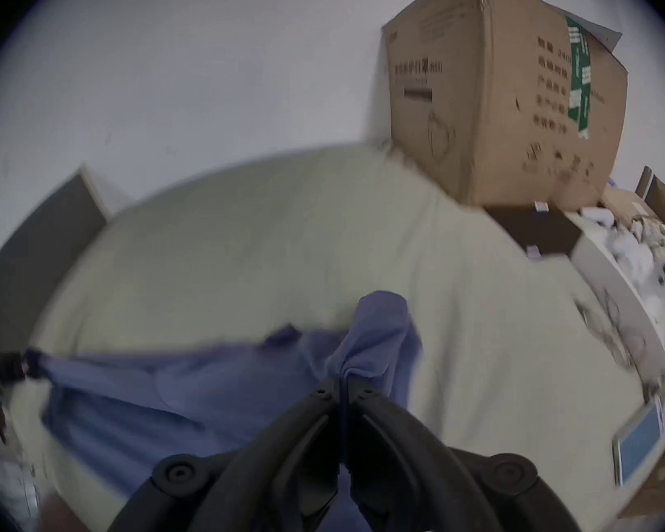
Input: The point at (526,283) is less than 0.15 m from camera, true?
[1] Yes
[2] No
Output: 2
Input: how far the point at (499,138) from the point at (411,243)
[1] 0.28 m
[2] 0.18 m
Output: 1
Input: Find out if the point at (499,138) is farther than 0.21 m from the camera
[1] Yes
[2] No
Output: 1
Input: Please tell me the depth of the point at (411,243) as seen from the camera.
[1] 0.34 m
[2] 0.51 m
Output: 1
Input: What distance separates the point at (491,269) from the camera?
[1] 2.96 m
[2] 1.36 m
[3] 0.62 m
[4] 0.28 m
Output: 4
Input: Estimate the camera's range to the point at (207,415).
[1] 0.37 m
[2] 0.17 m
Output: 2
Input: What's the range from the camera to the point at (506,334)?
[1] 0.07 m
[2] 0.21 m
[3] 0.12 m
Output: 2
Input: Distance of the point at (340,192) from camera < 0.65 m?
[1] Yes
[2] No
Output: 1
